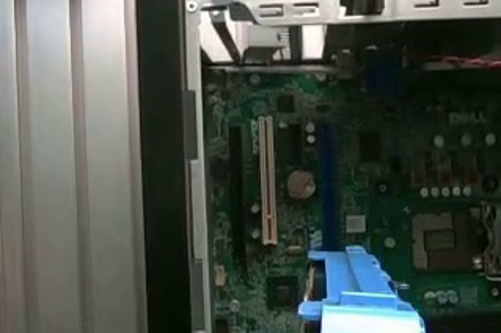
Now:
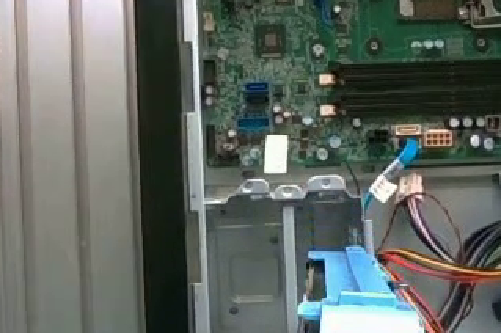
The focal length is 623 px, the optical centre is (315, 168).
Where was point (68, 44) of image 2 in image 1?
[77, 285]
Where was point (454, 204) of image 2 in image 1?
out of view
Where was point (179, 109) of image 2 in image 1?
out of view
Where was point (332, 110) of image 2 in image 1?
out of view
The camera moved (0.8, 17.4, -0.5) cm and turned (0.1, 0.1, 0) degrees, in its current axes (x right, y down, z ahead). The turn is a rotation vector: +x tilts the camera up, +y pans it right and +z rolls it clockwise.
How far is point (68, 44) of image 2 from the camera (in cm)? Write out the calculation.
In image 1: (77, 285)
Lens distortion: small
With the camera's turn undone = (77, 285) rotated by (-0.1, -0.1, 0) degrees = (76, 286)
Parallax in y = 286 − 44 = 242 px
Pixels from centre = 286 − 168 = 118 px
Depth = (focal length × move down − pixels from centre × move ahead) / parallax = (623 × 17.4 − 118 × (-0.5)) / 242 = (10840.2 − (-59)) / 242 = 10899.2 / 242 = 45.0 cm
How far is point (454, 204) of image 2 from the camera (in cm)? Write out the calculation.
In image 1: out of view, so can't triangulate
Depth by eye ≈ 44.2 cm
